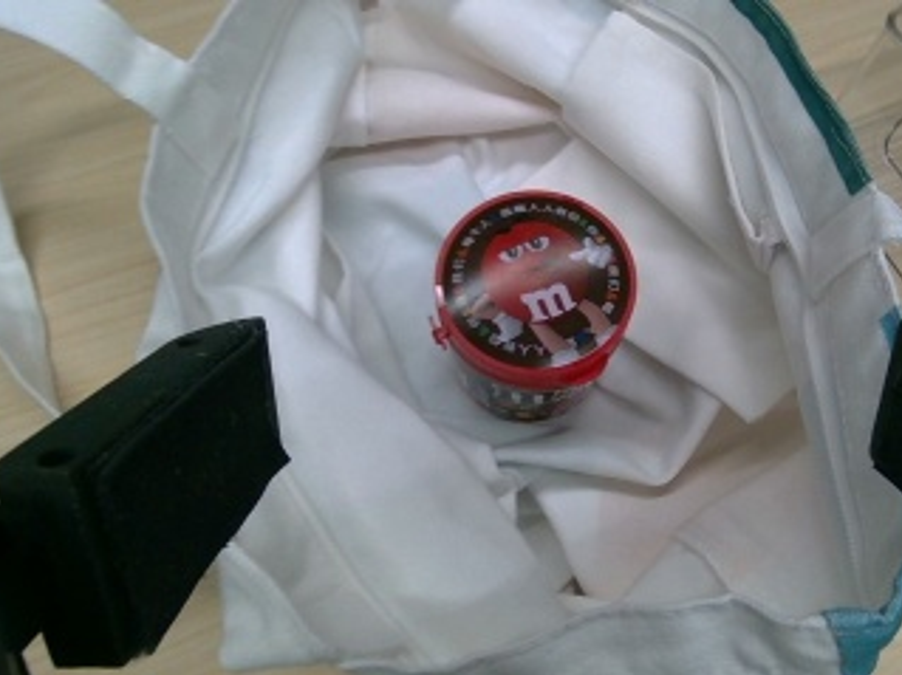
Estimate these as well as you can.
Ignore everything else; how wide is the round red candy tin near (533, 266)? (in cm)
=> around 5.9cm
